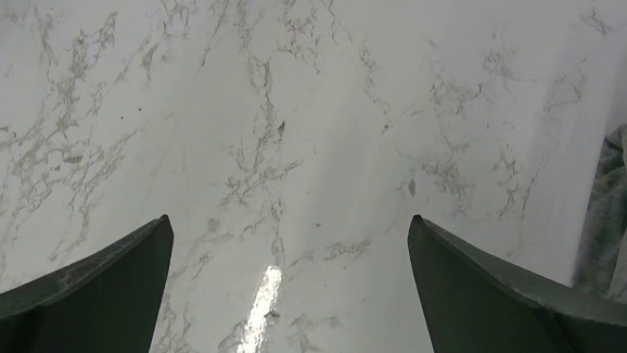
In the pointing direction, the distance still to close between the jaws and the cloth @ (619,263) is 0.9 cm.
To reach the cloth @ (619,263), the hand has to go right.
